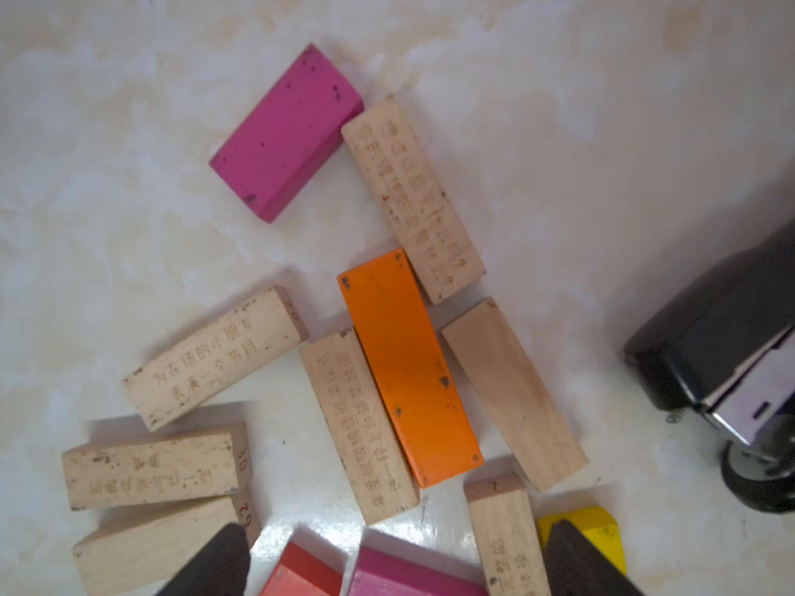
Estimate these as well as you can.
Zoomed in at the top of this image and scrolling down, which of the orange block at (378, 286) or the magenta block at (286, 139) comes into view first?
Options: the orange block | the magenta block
the magenta block
If the image were mistakenly rotated 180 degrees, which side of centre would the plain wooden block at (260, 330) land on, left or right?
Options: right | left
right
